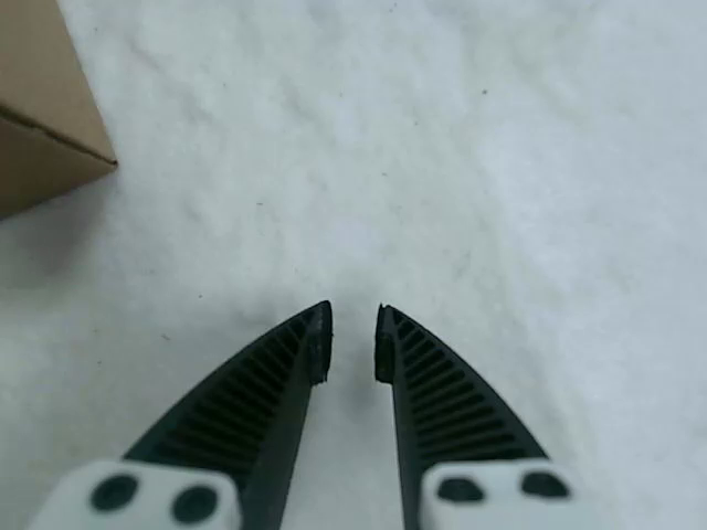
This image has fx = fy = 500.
Please tell me the depth of the spot at (347, 510) as seen from the camera. Answer in metres.
=> 0.182
Depth of the spot at (641, 465) from the viewer in metres?
=> 0.189
i need the depth for the spot at (383, 186)
Answer in metres.
=> 0.195
Where along the depth axis is the spot at (268, 158), counting from the camera in metres?
=> 0.195
How far is the spot at (641, 465) located from the spot at (19, 404) in metres?
=> 0.232
In this picture, how far from the camera is the spot at (335, 315) in metres?
=> 0.188
